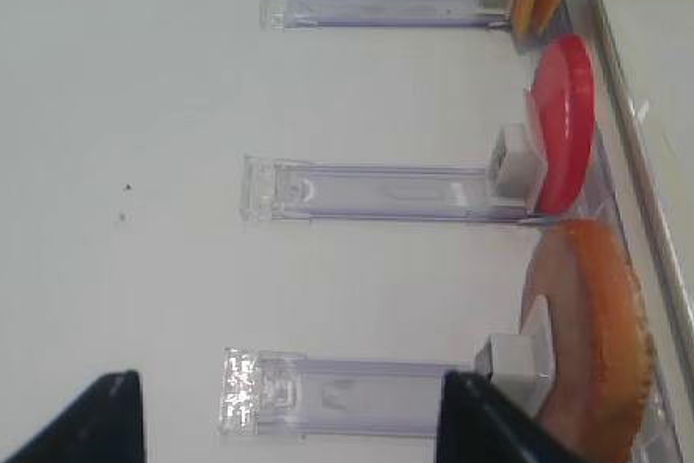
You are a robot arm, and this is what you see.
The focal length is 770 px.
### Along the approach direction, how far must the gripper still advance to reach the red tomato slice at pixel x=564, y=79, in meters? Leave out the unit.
0.232

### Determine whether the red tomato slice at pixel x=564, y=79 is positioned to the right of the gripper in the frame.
yes

